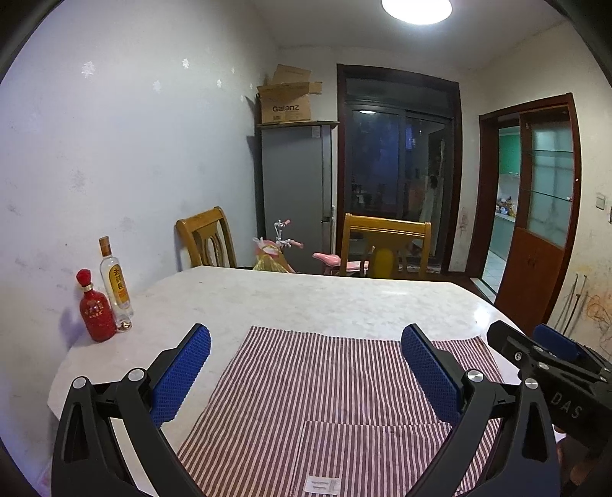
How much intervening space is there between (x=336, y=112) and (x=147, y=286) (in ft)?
8.096

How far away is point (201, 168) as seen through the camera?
112.5 centimetres

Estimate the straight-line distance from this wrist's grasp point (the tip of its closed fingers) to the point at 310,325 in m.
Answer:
0.485

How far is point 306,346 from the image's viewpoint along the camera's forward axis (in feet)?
1.696

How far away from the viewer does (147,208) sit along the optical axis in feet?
2.546

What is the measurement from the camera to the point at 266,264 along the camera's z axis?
114.1 centimetres

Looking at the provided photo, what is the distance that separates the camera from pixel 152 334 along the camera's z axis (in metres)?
0.512

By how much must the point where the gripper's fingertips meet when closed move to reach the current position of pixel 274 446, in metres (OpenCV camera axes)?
(-0.047, 0.258, 0.148)

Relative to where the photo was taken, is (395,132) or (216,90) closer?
(216,90)

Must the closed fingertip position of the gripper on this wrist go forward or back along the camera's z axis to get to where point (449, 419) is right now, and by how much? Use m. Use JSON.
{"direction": "back", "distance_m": 0.071}

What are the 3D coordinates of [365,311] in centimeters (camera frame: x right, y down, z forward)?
(17.5, 15.2, 65.5)

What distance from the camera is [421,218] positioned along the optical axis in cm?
279.8

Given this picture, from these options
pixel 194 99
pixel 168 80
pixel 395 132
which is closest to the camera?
pixel 168 80

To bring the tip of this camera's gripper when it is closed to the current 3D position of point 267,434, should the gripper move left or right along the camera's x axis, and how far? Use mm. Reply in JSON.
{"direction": "left", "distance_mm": 61}

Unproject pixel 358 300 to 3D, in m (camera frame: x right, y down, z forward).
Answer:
(0.166, 0.129, 0.715)

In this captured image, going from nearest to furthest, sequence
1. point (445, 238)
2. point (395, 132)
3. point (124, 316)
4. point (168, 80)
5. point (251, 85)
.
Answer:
point (124, 316)
point (168, 80)
point (251, 85)
point (395, 132)
point (445, 238)

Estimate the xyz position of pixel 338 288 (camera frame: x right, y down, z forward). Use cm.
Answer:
(11.5, 10.1, 79.2)

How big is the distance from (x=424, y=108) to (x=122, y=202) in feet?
9.957

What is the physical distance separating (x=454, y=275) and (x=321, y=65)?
3097mm

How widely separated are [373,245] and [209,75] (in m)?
1.323

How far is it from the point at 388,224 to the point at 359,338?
62.2 cm

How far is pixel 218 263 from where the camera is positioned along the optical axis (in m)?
1.271

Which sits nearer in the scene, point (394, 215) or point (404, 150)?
point (404, 150)

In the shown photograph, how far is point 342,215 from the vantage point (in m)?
2.643

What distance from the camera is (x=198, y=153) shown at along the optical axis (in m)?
1.076

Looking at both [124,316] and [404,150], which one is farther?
[404,150]

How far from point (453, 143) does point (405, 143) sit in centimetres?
62.3
